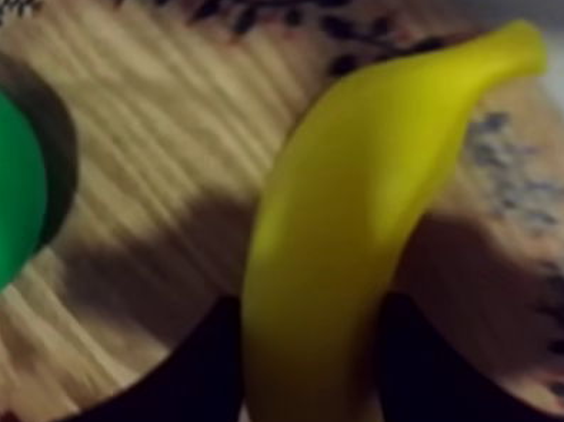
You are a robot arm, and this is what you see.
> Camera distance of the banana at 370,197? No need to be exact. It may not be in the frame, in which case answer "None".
approximately 117 millimeters
